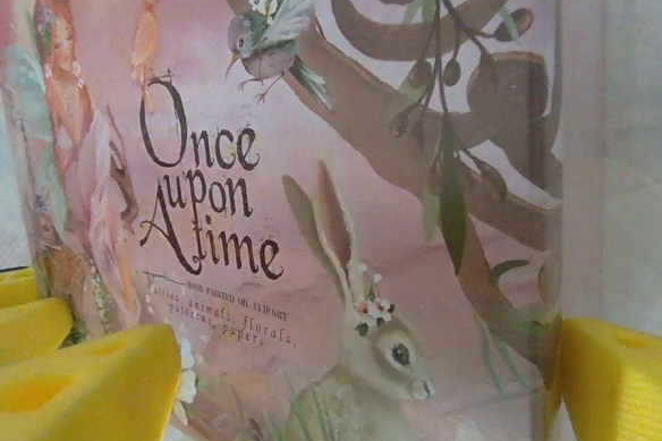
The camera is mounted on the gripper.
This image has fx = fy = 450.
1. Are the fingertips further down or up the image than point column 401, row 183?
down
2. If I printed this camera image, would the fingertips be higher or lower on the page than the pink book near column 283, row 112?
lower
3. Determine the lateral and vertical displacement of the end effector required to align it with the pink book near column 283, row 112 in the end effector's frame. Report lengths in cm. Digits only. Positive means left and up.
[1.9, 3.9]
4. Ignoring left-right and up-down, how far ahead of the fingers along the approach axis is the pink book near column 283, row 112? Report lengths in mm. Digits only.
35
